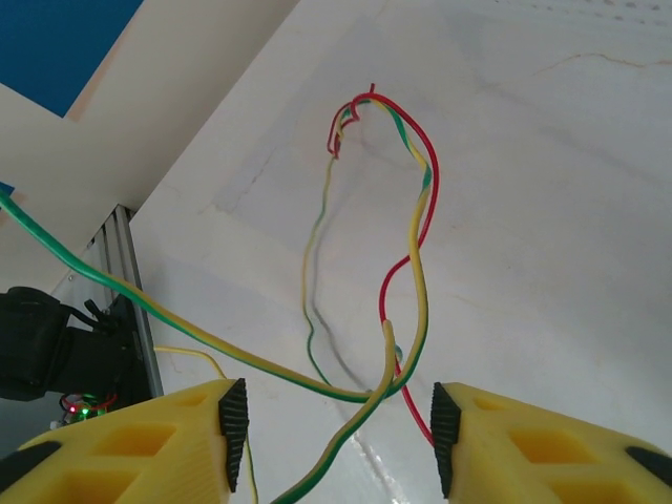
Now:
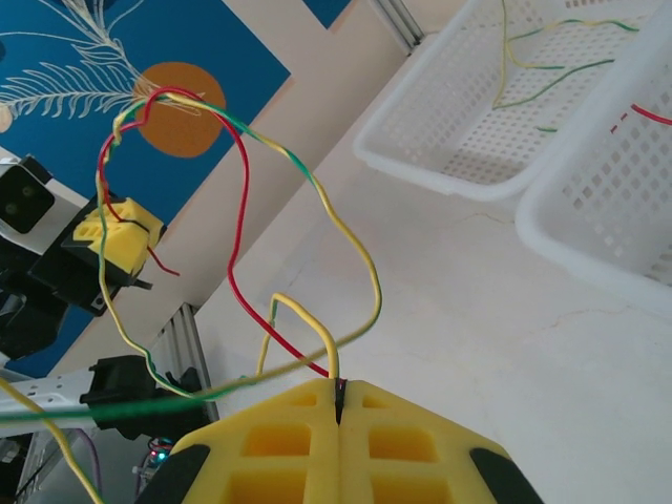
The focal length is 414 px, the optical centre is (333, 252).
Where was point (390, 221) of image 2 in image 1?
[408, 79]
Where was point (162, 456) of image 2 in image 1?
[85, 412]
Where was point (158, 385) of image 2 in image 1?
[69, 323]
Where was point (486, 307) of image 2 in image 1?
[608, 222]
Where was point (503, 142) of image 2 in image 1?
out of view
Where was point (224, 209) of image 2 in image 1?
[160, 73]
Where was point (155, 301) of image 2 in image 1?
[77, 202]
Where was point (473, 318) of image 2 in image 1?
[578, 242]
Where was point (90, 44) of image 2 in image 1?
out of view
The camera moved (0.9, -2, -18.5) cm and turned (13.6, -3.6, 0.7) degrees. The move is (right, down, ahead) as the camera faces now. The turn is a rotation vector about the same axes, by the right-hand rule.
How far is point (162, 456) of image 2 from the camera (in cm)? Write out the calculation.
Match in image 1: (85, 412)
Lens distortion: small
Without the rotation = (85, 412) rotated by (-13.6, 3.6, -0.7) degrees = (92, 533)
Shift in y = 533 - 456 = 77 px
Pixels from centre = 533 - 252 = 281 px
Depth = (focal length * move down - pixels from centre * move ahead) / shift = (414 * (-2) - 281 * (-18.5)) / 77 = (-828 - (-5198.5)) / 77 = 4370.5 / 77 = 56.8 cm
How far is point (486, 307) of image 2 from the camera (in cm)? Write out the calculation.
Match in image 1: (608, 222)
Lens distortion: small
Without the rotation = (608, 222) rotated by (-13.6, 3.6, -0.7) degrees = (651, 318)
Shift in x = 651 - 486 = 165 px
Pixels from centre = 651 - 333 = 318 px
Depth = (focal length * move right - pixels from centre * move ahead) / shift = (414 * 0.9 - 318 * (-18.5)) / 165 = (372.6 - (-5883)) / 165 = 6255.6 / 165 = 37.9 cm
